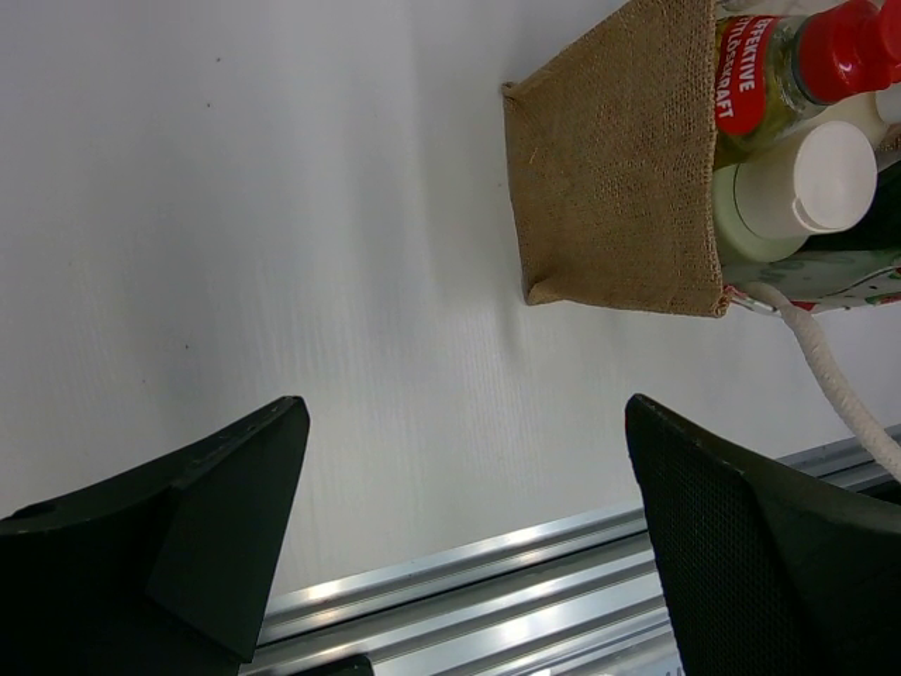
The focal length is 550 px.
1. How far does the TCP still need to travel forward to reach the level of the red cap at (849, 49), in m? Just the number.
0.103
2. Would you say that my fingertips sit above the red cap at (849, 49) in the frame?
no
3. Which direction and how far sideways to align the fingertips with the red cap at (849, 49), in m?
0.124 right
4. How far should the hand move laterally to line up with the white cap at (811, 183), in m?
0.148 right
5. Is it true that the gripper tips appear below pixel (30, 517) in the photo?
no
